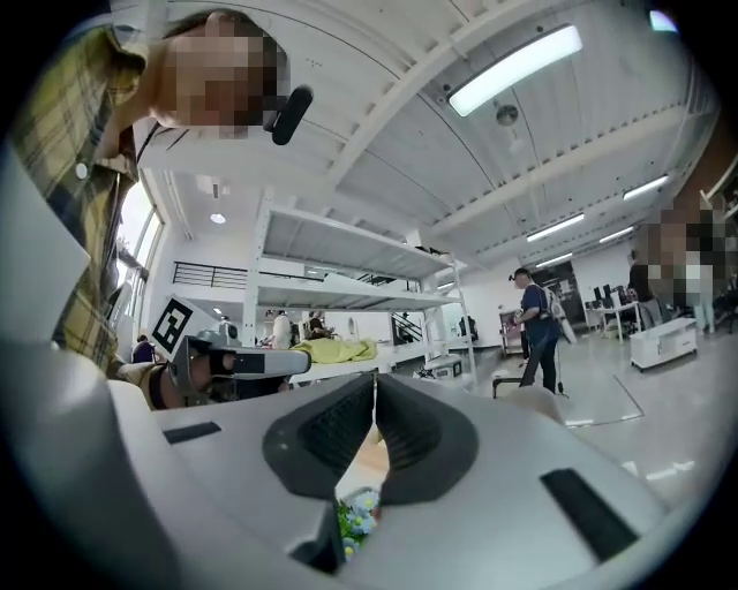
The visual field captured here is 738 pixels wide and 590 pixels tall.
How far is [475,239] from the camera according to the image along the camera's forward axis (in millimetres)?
3434

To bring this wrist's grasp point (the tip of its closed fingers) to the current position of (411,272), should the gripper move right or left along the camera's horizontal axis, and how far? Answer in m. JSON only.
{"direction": "right", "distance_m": 0.471}

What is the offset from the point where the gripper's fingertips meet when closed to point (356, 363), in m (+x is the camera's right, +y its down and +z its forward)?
(-0.081, 0.345, 0.779)

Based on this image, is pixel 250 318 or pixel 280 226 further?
pixel 280 226

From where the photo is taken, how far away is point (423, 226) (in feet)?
9.25

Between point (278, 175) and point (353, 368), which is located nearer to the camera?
point (353, 368)

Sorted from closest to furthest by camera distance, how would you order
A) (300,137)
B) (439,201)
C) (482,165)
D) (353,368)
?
1. (353,368)
2. (300,137)
3. (482,165)
4. (439,201)

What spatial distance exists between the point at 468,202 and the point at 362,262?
2.05 m

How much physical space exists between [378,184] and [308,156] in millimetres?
906

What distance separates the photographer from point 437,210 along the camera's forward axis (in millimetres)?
2535

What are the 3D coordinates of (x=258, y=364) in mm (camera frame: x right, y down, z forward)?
(-108, 71, 139)

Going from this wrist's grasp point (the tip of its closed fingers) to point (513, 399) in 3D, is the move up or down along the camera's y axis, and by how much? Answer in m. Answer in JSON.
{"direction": "down", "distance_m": 0.498}

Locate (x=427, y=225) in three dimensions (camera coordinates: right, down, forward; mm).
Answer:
(966, -1153, 2933)

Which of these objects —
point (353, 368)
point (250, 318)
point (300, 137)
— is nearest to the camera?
point (250, 318)

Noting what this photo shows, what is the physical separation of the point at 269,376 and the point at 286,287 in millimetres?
710

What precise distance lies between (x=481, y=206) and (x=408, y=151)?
1.44 m

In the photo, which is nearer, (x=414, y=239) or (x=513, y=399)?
(x=513, y=399)

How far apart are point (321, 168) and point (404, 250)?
1342mm

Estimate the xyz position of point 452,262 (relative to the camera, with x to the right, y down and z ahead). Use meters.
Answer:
(0.960, -0.332, 1.983)

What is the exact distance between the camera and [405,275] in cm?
221.0

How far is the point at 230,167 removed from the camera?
3.804 ft

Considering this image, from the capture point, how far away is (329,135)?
51.12 inches

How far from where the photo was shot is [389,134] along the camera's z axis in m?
1.35

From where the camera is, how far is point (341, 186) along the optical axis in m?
1.88

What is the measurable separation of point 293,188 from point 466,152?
6.364 ft

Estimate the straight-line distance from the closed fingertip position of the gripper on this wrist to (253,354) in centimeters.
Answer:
11.1

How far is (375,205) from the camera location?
2162 millimetres
